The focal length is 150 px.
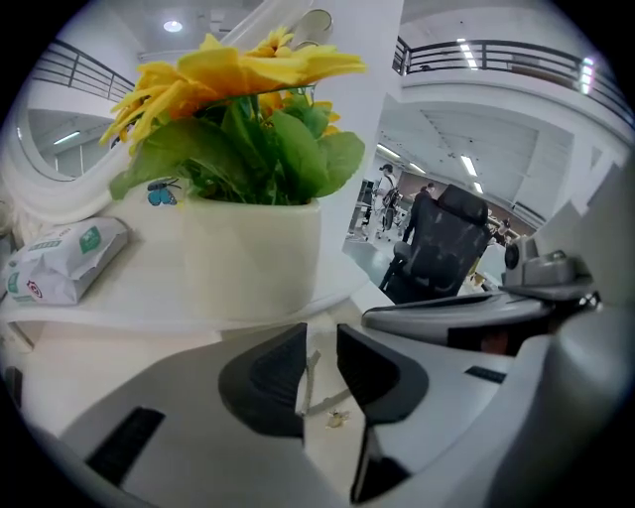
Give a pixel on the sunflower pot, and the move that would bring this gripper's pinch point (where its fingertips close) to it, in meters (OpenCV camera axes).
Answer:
(248, 257), offset (-0.043, -0.051, -0.041)

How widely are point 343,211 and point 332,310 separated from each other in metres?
0.207

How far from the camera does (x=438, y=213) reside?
82.9cm

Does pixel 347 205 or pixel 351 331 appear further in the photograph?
pixel 347 205

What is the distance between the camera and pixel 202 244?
0.210ft

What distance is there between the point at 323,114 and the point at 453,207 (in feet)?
3.682

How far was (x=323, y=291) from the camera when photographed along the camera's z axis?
136mm

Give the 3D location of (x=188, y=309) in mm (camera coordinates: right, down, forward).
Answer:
(-98, 42, 86)

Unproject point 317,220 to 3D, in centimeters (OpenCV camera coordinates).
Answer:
(-0.1, -2.0, 8.9)

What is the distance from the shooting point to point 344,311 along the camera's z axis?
0.571 feet

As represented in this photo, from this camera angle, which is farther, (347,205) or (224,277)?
(347,205)

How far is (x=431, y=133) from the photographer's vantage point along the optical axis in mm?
2261

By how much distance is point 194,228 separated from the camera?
6.1cm

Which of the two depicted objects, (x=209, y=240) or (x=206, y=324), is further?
(x=206, y=324)

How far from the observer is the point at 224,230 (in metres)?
0.062

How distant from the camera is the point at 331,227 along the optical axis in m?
0.317

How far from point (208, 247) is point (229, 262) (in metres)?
0.013

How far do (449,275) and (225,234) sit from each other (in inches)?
46.26
